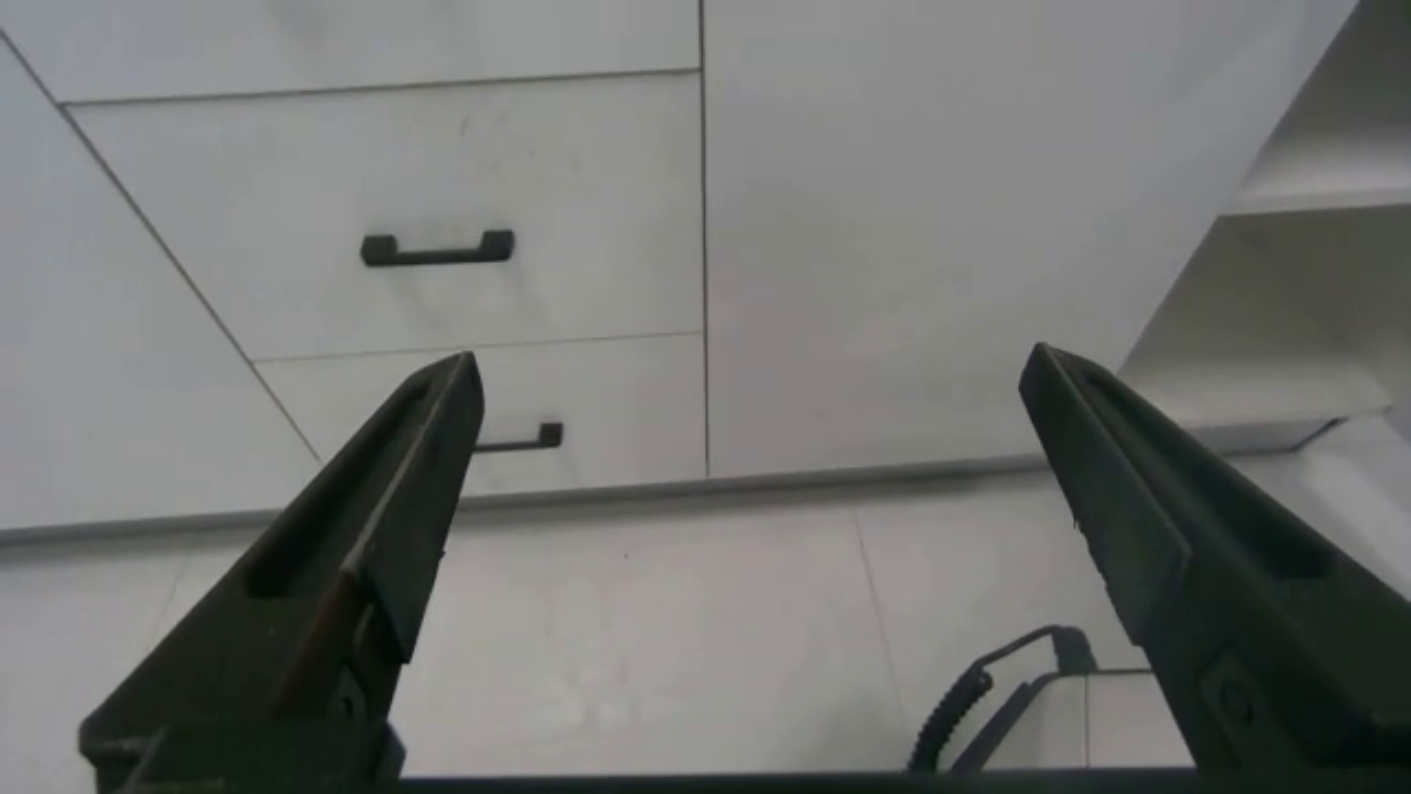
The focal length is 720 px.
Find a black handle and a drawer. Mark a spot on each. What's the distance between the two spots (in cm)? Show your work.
Black handle: at (497, 241), depth ~ 50.0 cm
Drawer: at (267, 177), depth ~ 46.2 cm
Gap in the image plane ~ 14.4 cm
Depth gap = 50.0 - 46.2 = 3.8 cm
Total distance = sqrt(gap in the image plane**2 + depth gap**2) = sqrt(14.4**2 + 3.8**2) = 14.9 cm
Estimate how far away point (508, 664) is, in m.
0.757
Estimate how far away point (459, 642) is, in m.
0.771
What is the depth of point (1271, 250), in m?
0.918
